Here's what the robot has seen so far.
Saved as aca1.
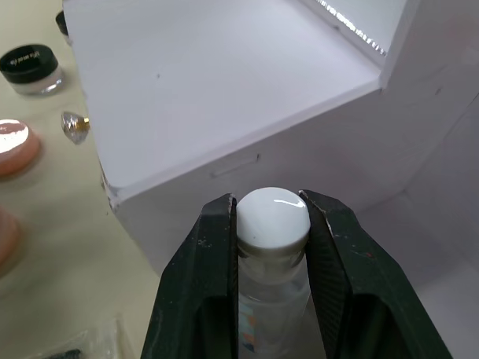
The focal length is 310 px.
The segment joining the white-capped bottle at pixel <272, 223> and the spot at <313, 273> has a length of 1.7 cm.
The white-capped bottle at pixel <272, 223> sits 8.5 cm from the camera.
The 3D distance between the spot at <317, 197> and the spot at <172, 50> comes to 11.7 cm.
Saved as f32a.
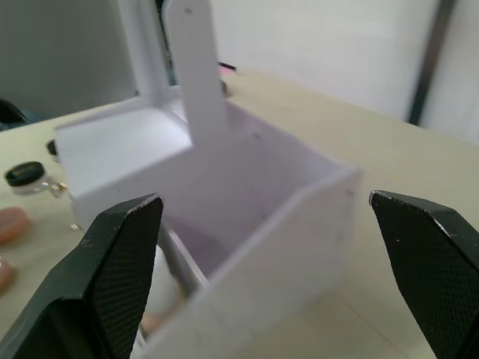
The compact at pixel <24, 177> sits 47.2 cm from the camera.
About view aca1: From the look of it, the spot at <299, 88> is 13.6 cm from the camera.
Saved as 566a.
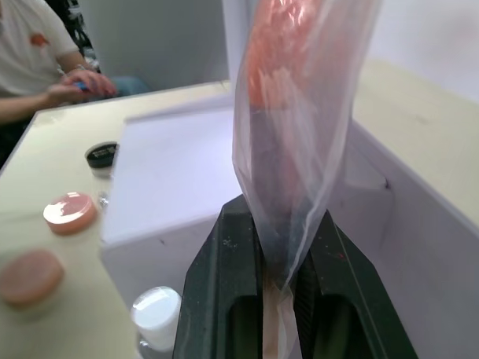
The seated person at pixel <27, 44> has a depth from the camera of 90.3 cm.
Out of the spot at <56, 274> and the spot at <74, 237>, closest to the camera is the spot at <56, 274>.
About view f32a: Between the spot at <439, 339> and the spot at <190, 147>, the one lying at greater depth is the spot at <190, 147>.
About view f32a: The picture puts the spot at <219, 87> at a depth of 27.4 cm.
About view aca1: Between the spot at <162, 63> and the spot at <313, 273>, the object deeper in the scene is the spot at <162, 63>.
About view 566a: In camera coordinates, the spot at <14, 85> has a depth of 91.6 cm.
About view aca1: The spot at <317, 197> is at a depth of 9.1 cm.
